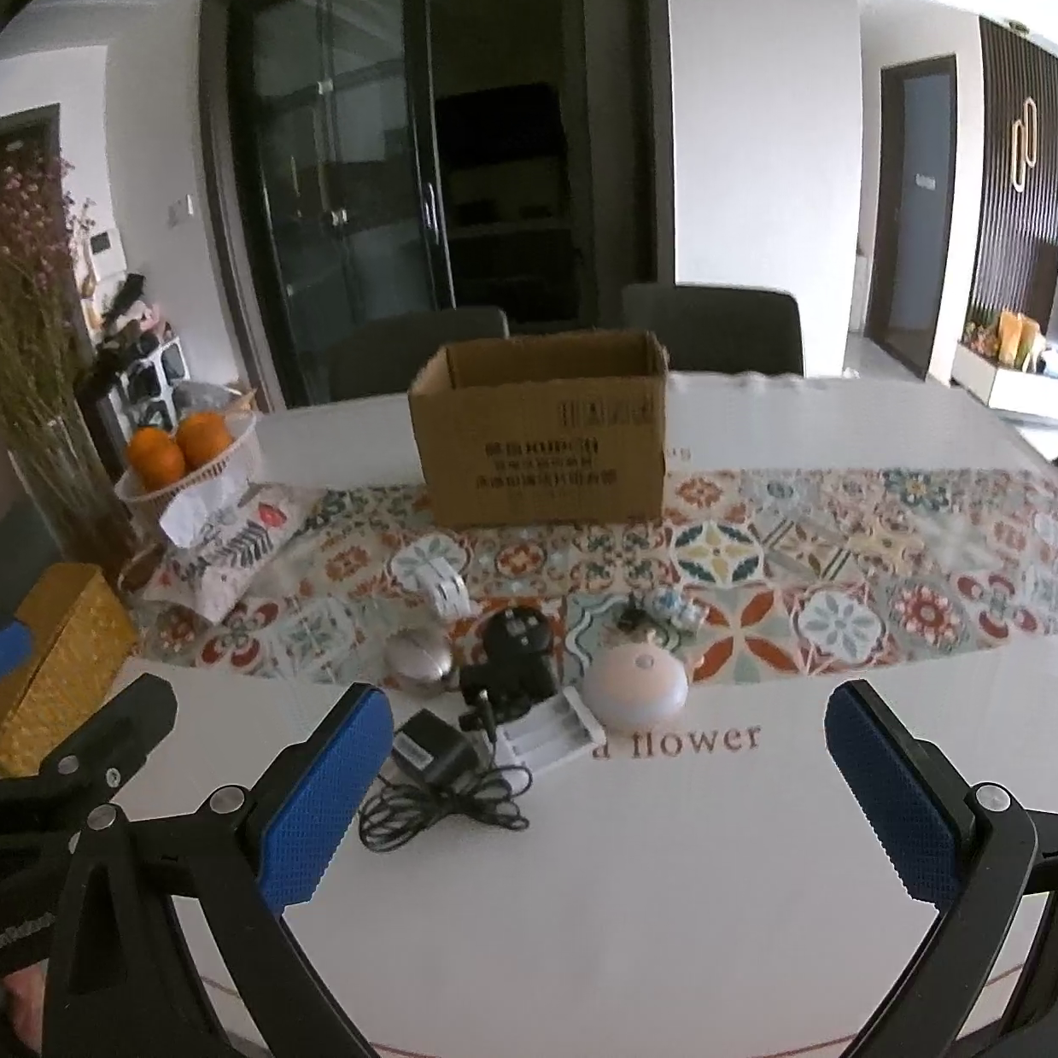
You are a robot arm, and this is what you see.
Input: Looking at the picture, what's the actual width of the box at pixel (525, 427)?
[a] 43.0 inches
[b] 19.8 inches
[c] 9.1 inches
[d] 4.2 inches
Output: c
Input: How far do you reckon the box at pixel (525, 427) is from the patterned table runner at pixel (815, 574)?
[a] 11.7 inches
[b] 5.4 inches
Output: a
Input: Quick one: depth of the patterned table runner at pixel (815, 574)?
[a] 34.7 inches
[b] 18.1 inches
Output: b
